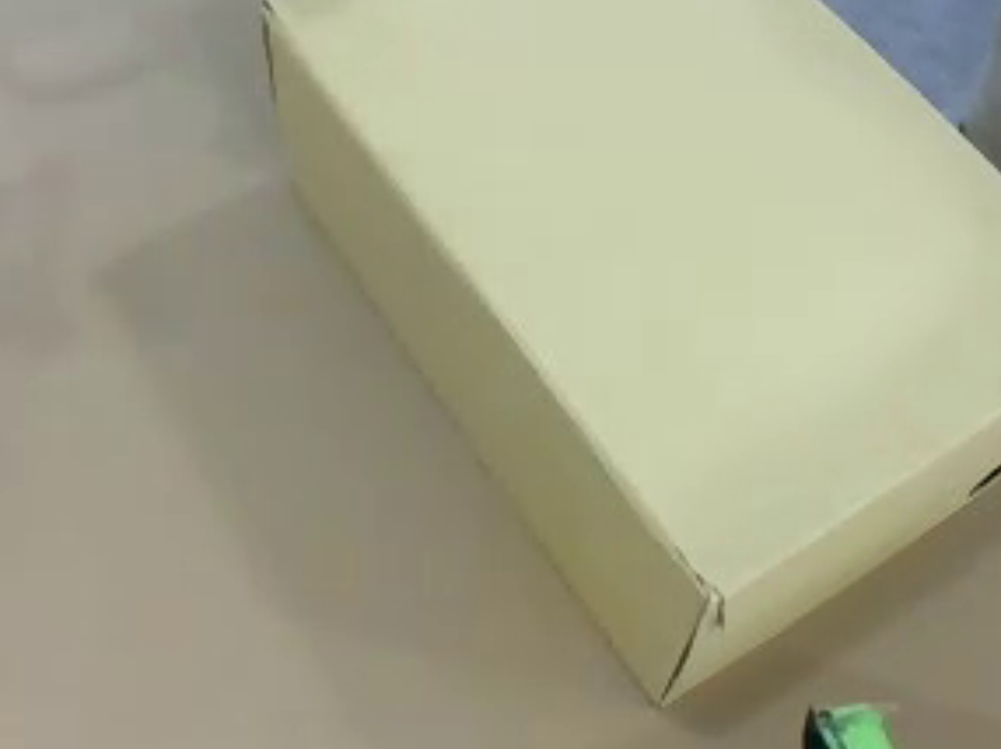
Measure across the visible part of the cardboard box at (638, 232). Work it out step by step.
Actual size ≈ 22.1 cm
Endpoints: (431, 377), (881, 63)
Apparent size = √((881 − 431)² + (377 − 63)²) = 549 px
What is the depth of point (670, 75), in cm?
47.6
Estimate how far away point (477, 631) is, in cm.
50.0
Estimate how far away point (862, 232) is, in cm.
42.6
